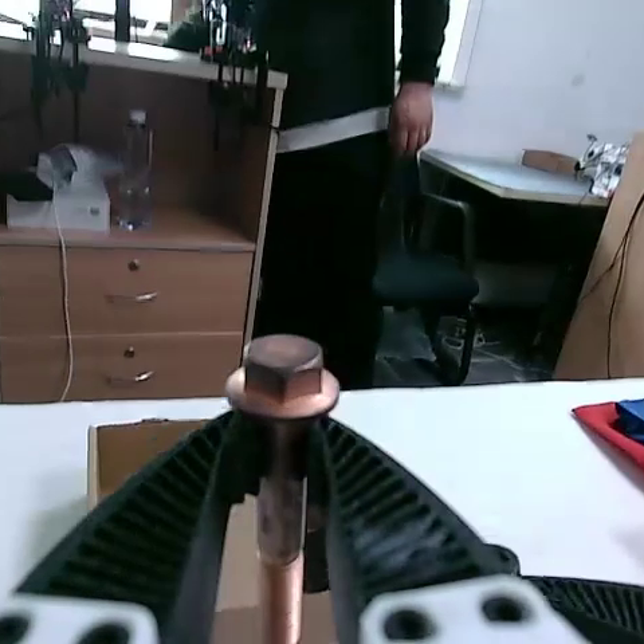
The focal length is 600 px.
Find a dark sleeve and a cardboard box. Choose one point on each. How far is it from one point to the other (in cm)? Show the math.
Dark sleeve: at (421, 63), depth ≈ 101.7 cm
Cardboard box: at (121, 450), depth ≈ 39.3 cm
Offset in the image plane ≈ 60.2 cm
Depth offset = 101.7 - 39.3 = 62.4 cm
Distance = sqrt(offset in the image plane^2 + depth offset^2) = sqrt(60.2^2 + 62.4^2) = 86.7 cm
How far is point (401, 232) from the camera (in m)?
2.002
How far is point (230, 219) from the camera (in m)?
1.293
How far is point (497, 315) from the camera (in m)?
2.479
